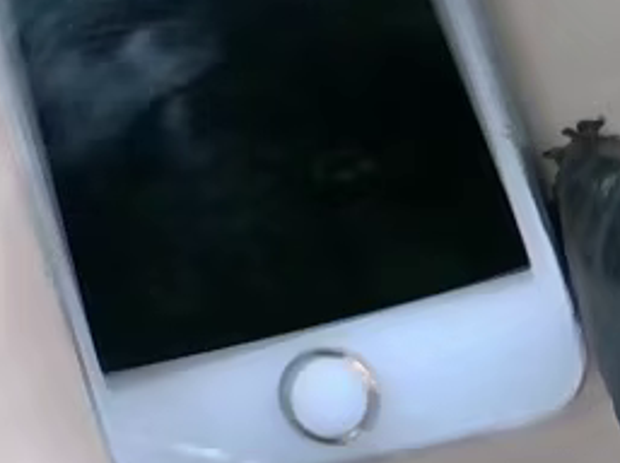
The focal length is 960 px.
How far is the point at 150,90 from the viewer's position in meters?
0.109

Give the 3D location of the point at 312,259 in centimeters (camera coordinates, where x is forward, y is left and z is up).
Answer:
(11.0, 0.0, -0.3)

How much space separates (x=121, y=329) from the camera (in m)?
0.113

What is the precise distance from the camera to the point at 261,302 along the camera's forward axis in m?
0.111

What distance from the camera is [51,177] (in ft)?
0.365

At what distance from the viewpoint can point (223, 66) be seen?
10.8 cm

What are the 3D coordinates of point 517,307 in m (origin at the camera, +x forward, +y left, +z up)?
(0.108, -0.021, -0.008)

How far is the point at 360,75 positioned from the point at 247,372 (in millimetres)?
36

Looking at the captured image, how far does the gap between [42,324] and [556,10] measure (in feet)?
0.232

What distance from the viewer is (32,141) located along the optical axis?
11.1cm

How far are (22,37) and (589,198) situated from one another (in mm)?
65

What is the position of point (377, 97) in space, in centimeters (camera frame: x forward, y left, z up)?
(10.7, -0.7, 1.5)

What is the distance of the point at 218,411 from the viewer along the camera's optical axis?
113mm

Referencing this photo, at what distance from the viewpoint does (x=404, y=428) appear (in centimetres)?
11.0

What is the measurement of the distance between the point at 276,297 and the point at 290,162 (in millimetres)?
15

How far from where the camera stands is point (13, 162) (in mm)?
118
